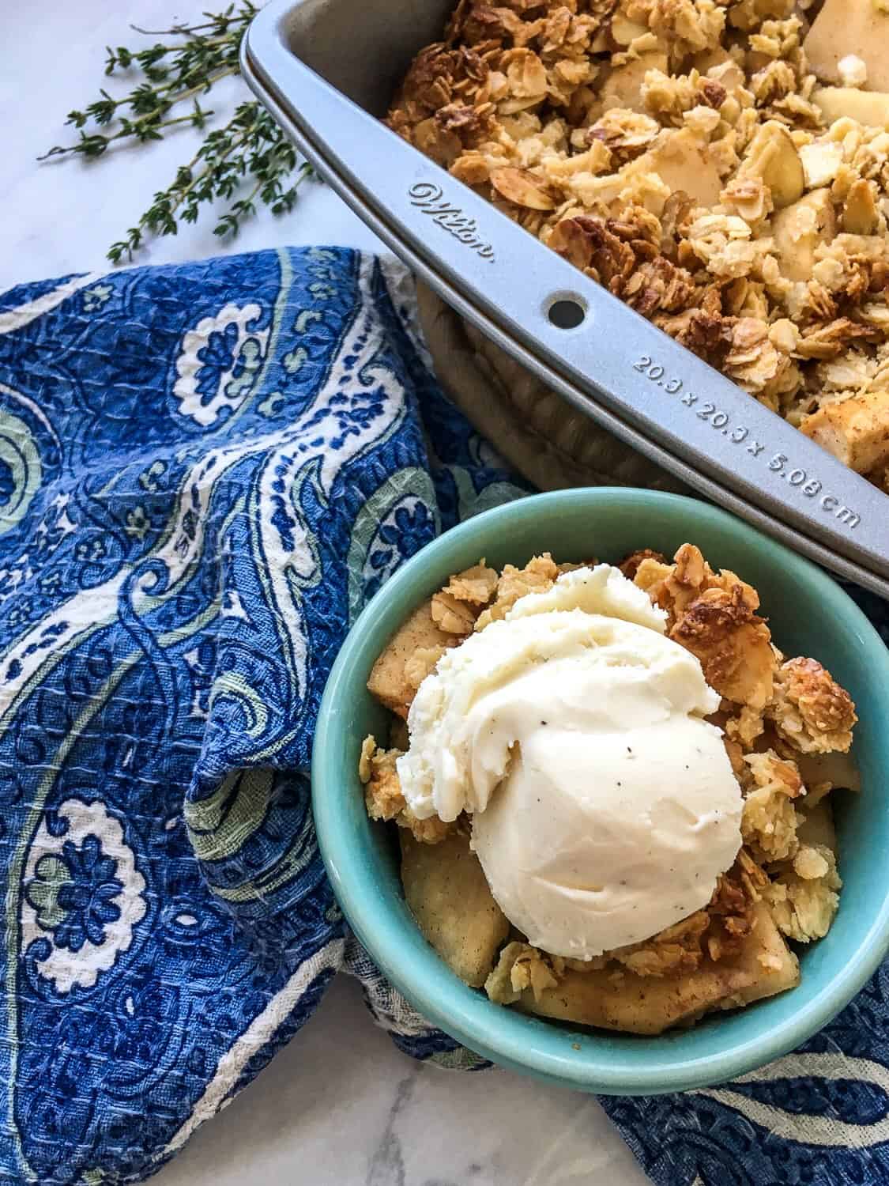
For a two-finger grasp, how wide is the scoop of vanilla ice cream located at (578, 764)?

56 mm

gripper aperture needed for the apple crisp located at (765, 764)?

91 mm

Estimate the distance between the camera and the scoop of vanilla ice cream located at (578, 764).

312 mm

